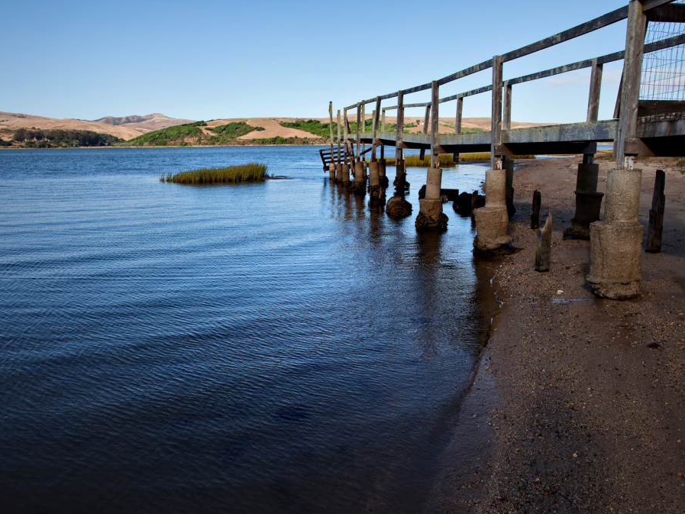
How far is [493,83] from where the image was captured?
982cm

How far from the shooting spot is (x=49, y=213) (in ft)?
60.9

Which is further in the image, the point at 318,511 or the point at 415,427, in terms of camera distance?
the point at 415,427

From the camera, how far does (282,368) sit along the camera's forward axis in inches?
223

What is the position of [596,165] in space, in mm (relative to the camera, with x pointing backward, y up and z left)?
(-9870, 1776, -4930)

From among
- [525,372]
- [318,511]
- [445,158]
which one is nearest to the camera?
[318,511]

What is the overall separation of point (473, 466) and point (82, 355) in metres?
4.68

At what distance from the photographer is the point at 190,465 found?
406 centimetres

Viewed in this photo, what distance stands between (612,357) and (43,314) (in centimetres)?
750

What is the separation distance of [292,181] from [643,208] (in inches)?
1015

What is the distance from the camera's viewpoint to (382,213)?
19013 millimetres

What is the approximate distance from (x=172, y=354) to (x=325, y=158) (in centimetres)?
3547

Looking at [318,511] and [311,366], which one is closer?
[318,511]

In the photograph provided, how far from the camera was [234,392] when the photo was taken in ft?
17.0

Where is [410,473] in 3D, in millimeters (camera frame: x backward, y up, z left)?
(-3800, -1597, -503)

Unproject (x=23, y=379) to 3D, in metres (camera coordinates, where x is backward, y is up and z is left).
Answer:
(-5.59, -1.30, 3.39)

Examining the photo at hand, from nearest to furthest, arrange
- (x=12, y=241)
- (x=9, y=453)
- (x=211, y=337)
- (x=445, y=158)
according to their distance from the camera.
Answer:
(x=9, y=453) → (x=211, y=337) → (x=12, y=241) → (x=445, y=158)

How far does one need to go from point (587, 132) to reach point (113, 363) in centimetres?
706

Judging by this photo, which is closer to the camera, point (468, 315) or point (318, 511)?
point (318, 511)

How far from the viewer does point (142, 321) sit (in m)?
7.30

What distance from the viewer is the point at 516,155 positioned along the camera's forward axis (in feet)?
36.7

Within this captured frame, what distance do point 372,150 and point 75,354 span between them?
1758 centimetres

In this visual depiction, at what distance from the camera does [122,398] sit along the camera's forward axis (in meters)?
5.15
